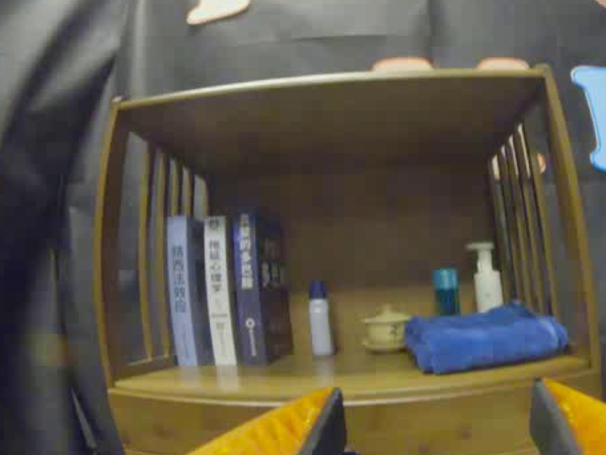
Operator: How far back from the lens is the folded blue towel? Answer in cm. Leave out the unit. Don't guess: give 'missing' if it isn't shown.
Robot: 43.9
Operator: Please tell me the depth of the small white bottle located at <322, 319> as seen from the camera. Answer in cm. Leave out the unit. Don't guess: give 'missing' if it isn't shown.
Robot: 68.2
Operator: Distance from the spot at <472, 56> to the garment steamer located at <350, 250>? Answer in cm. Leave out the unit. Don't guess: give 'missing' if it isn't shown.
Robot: missing
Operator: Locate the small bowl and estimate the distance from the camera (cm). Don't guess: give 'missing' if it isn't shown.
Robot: <384, 329>, 64.8 centimetres
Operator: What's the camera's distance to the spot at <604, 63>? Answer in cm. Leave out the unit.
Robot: 84.1
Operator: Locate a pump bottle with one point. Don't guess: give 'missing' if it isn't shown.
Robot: <484, 276>
